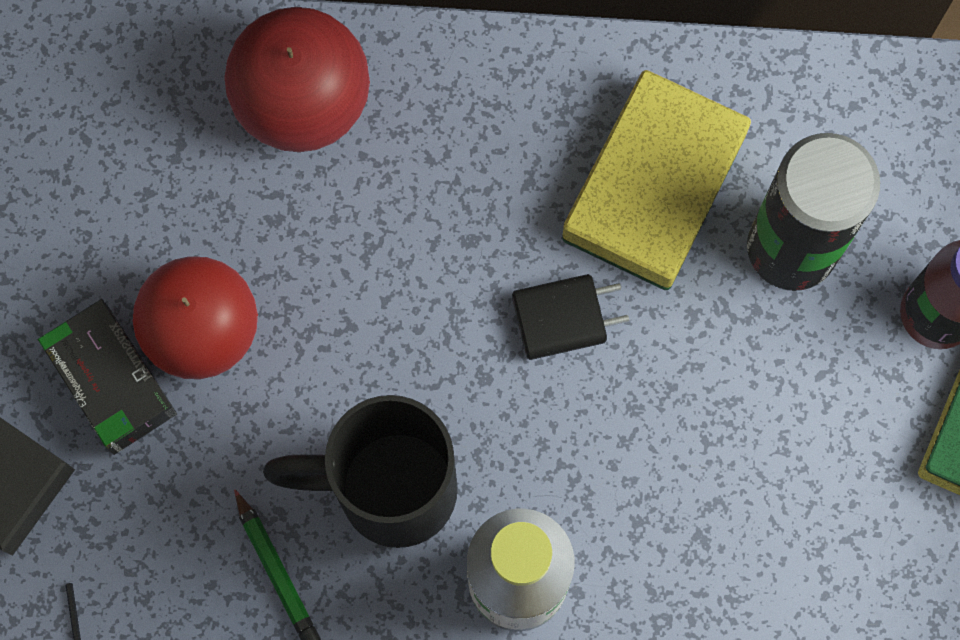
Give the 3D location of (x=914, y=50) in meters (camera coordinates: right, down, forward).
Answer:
(0.258, -0.160, 1.182)

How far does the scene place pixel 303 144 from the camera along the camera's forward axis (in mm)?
1125

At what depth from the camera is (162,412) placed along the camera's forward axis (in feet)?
3.64

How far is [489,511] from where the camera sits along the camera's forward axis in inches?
44.08

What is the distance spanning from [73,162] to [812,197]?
1.430 ft

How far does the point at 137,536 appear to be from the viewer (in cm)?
111.8

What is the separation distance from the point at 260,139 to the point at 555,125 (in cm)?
17.5

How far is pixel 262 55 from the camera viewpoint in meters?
1.10

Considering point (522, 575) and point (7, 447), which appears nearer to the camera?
point (522, 575)

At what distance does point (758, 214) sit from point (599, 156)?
0.10m

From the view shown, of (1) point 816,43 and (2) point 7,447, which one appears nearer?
(2) point 7,447

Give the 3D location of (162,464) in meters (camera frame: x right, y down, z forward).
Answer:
(-0.180, 0.082, 1.127)

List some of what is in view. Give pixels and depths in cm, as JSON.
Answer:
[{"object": "can", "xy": [812, 210], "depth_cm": 102.0}, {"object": "box", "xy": [107, 377], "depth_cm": 111.2}]

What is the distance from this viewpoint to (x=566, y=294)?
44.63 inches

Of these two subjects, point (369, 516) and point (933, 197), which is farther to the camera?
point (933, 197)

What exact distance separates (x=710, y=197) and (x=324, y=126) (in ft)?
0.73

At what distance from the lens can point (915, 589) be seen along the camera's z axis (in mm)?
1108

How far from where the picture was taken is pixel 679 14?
181.3cm
